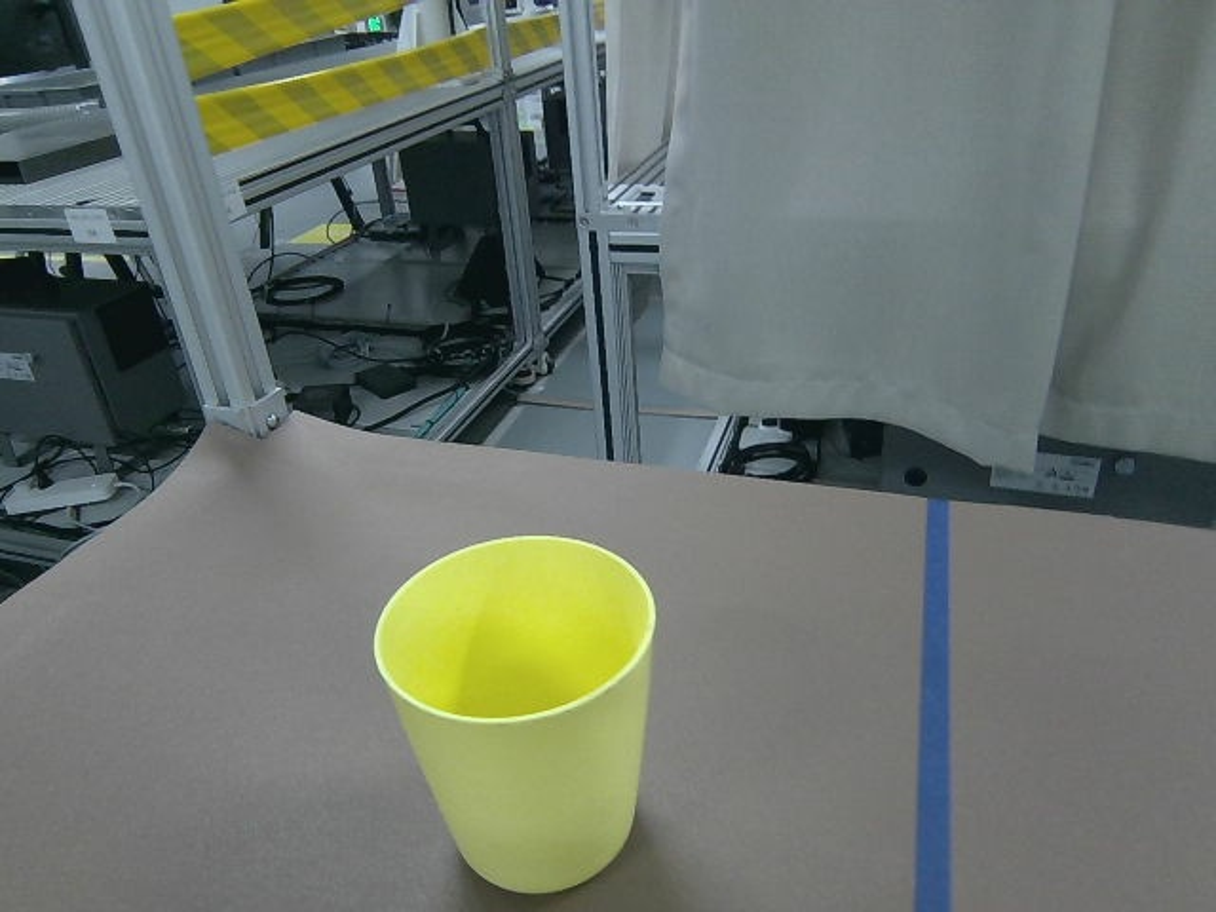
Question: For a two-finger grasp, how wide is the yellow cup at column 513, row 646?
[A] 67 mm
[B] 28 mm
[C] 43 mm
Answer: [A] 67 mm

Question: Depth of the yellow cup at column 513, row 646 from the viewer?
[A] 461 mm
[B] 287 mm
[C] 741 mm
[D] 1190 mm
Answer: [B] 287 mm

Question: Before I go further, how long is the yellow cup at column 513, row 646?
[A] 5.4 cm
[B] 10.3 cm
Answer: [B] 10.3 cm

